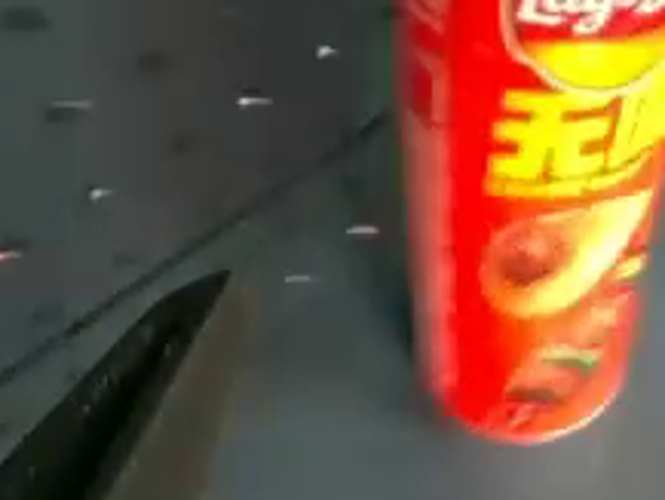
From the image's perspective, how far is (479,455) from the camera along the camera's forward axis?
29.6cm

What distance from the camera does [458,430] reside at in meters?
0.301

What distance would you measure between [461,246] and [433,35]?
0.059 metres

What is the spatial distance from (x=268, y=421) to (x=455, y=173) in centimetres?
11.0

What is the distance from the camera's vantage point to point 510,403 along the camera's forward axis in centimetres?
28.3

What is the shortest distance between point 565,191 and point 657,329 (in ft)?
0.366

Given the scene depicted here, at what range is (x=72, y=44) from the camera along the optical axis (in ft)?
0.792

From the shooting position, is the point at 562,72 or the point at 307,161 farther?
the point at 307,161

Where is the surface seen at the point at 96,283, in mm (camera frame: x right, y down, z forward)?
(-59, 10, 281)

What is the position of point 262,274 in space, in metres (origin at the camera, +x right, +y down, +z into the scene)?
(-0.020, 0.008, 0.326)

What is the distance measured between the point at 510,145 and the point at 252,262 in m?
0.120

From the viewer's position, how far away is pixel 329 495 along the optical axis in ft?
0.954

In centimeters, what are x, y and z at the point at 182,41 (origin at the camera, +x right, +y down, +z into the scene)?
(-3.4, -4.9, 26.2)

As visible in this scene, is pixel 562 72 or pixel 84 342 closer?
pixel 562 72

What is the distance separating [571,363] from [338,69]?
0.355ft

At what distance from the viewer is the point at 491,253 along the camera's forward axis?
0.247 m

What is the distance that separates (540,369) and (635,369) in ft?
0.178

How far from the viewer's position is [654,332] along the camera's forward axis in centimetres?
31.7

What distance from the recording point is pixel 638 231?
0.249 metres

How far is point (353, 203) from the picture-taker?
13.29 inches
